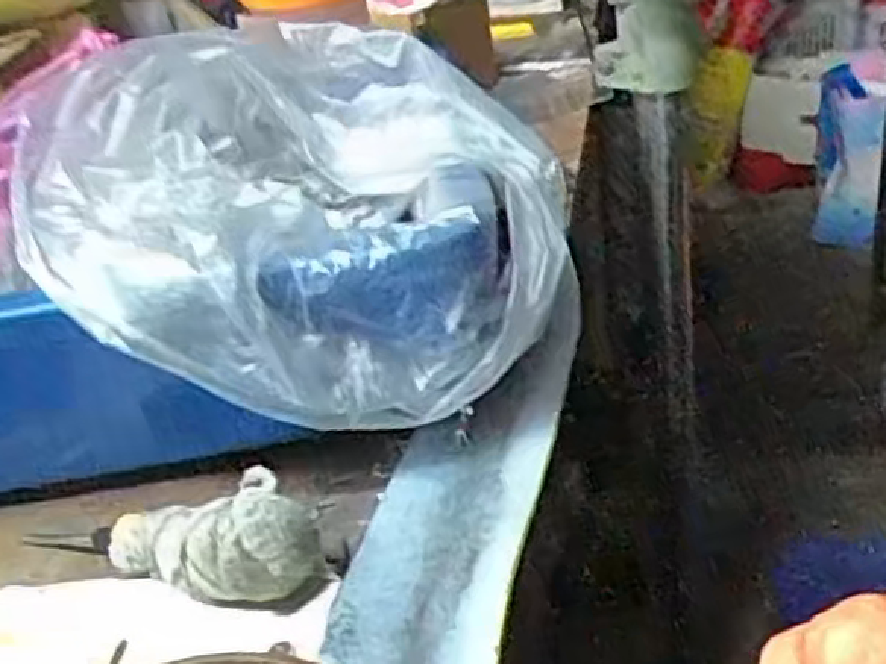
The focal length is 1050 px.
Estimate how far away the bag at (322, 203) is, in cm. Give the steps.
Opposite edges: (10, 224), (568, 224)
Actual span ≈ 19.8 cm
Span in the image = 568 - 10 = 558 px
Depth = focal length * actual span / span in the image = 1050 * 19.8 / 558 = 37.3 cm
